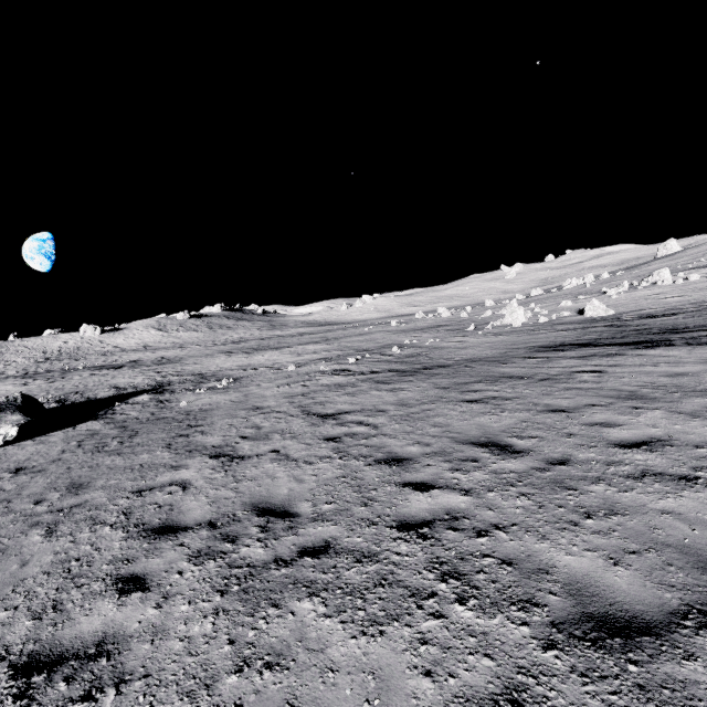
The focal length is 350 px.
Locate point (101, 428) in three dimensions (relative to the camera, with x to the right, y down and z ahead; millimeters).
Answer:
(-10527, 3110, 14742)

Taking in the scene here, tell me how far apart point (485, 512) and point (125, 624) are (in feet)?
14.4

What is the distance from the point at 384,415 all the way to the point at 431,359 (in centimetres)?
880

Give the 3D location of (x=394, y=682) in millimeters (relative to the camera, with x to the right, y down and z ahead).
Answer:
(324, 2568, 2762)

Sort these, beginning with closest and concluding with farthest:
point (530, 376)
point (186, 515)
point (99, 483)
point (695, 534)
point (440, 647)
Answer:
point (440, 647)
point (695, 534)
point (186, 515)
point (99, 483)
point (530, 376)

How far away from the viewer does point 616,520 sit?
164 inches

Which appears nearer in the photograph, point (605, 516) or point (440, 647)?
point (440, 647)

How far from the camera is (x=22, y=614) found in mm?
4199

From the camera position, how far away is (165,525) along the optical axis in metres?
5.75

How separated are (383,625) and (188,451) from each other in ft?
25.7

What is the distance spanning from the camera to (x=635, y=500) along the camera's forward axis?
14.7ft

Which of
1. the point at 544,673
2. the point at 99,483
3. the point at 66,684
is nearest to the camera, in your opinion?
the point at 544,673

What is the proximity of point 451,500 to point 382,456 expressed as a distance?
2093 millimetres

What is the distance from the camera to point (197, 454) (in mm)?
9102

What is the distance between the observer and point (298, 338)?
47.1 meters

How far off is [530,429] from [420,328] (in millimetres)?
31193

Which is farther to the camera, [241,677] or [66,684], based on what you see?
[66,684]

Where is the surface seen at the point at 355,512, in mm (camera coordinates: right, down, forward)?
(24, 2342, 5223)

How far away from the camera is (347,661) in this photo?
299 cm

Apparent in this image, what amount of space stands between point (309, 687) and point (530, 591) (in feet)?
7.09

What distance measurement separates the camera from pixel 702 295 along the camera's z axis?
25297 millimetres

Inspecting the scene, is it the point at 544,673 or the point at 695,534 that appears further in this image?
the point at 695,534

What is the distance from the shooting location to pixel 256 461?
793 centimetres
